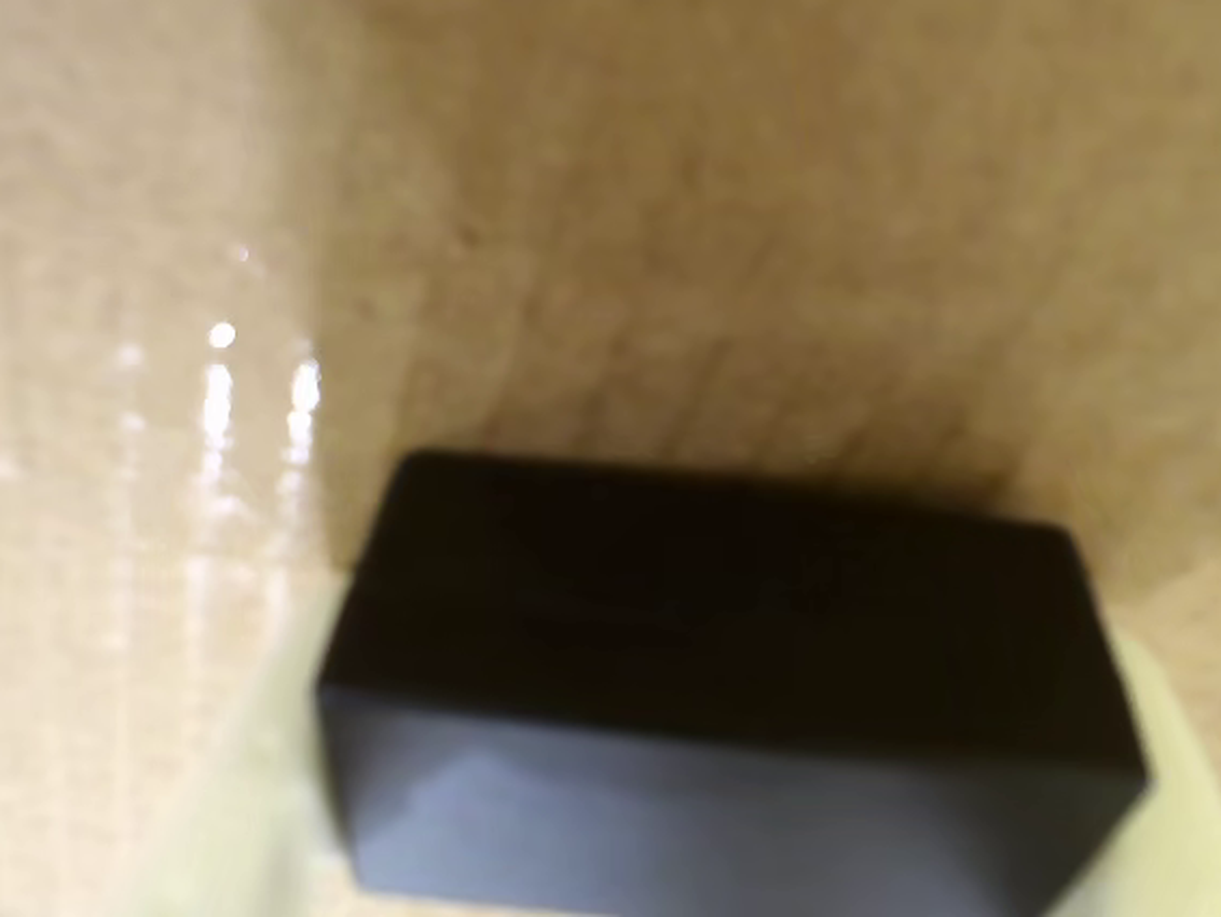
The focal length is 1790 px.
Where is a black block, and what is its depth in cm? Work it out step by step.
Pixel: (618, 691)
Edges: (324, 665), (1136, 740)
Size in pixels = √((1136 − 324)² + (740 − 665)²) = 815 px
Actual size ≈ 4.0 cm
Distance = focal length × actual size / size in pixels = 1790 × 4.0 / 815 = 8.8 cm
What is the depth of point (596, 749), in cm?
8.8
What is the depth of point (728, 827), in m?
0.09
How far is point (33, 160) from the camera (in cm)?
8.7
